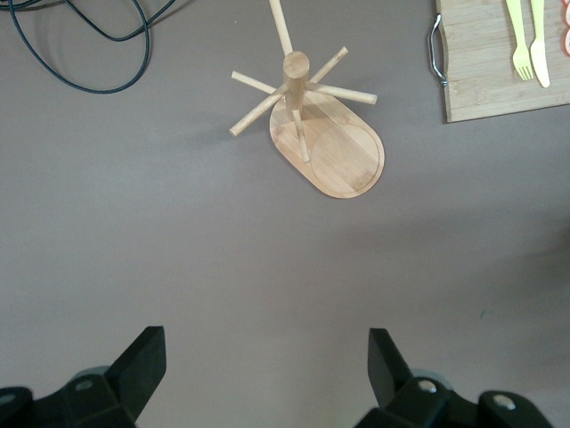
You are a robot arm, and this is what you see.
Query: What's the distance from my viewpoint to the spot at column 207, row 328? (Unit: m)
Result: 0.653 m
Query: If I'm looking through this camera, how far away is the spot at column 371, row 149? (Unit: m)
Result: 0.600 m
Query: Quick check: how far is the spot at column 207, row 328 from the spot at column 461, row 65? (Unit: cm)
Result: 64.7 cm
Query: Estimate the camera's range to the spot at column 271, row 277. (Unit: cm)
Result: 64.0 cm
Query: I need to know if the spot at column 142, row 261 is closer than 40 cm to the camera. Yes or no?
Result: no
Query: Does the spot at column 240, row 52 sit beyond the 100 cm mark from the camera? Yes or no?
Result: no
